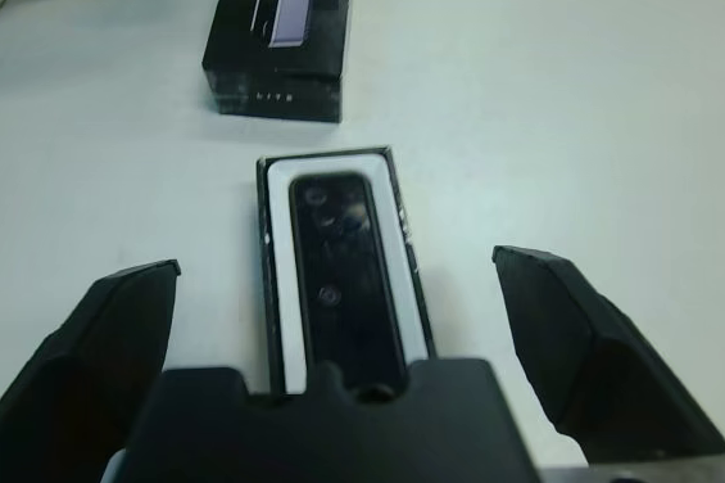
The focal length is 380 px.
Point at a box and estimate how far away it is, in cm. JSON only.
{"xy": [273, 57], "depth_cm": 14.6}
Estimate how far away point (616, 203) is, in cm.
15.5
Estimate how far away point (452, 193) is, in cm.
15.6
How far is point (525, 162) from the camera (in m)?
0.161
